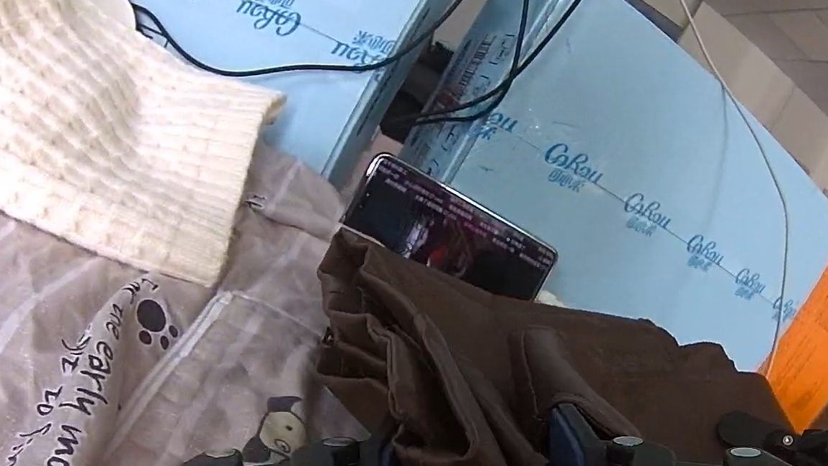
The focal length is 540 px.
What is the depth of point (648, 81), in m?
0.390
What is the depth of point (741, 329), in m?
0.551
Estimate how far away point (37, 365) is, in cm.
12.2
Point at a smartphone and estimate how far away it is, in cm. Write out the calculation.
Location: (461, 231)
Opposite edges: (358, 185), (545, 283)
Size in the image = sqrt((545 - 358)^2 + (283 - 185)^2) = 211 px
True size: about 15.8 cm
Depth = focal length * true size / size in the image = 540 * 15.8 / 211 = 40.4 cm
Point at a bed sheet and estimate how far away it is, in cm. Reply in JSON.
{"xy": [38, 369], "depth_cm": 12.2}
